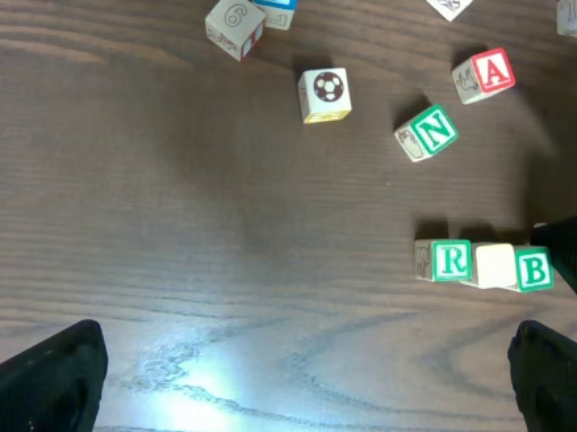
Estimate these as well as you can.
Edge to edge, how wide is the wooden block at (427, 134) (meters)? Leave out the unit.

0.040

